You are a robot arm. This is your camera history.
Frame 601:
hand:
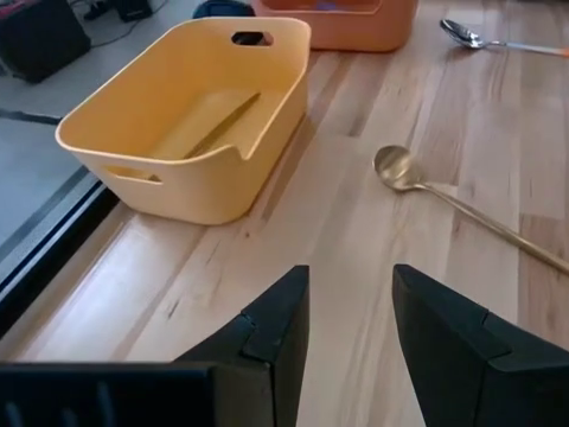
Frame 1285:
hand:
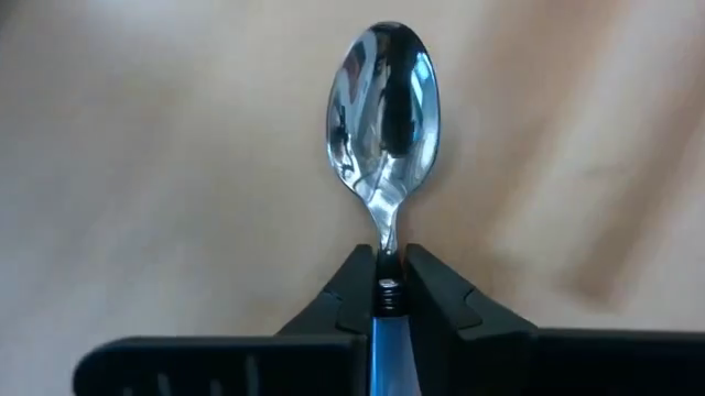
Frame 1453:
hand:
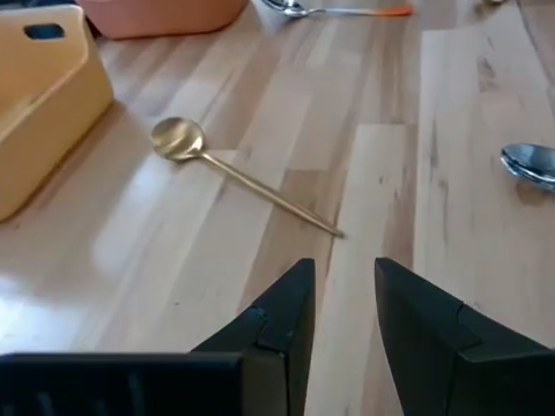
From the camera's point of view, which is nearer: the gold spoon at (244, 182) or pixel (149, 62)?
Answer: the gold spoon at (244, 182)
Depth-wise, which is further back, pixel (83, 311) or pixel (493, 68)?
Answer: pixel (493, 68)
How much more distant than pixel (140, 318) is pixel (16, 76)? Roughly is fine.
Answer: 0.20 meters
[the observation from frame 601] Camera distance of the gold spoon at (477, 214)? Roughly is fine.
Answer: 0.27 meters
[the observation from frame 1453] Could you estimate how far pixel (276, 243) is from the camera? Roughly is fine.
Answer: 0.22 meters
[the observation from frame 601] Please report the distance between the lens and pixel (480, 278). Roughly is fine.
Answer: 0.23 meters
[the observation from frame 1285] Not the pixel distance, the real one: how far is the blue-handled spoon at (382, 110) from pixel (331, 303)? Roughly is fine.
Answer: 0.06 meters
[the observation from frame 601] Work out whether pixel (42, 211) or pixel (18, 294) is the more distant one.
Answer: pixel (42, 211)
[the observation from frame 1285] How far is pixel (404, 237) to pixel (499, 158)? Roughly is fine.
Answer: 0.04 meters
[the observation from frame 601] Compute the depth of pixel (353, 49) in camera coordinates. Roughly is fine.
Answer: 0.45 meters
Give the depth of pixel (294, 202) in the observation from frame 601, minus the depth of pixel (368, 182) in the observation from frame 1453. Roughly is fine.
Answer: 0.07 meters
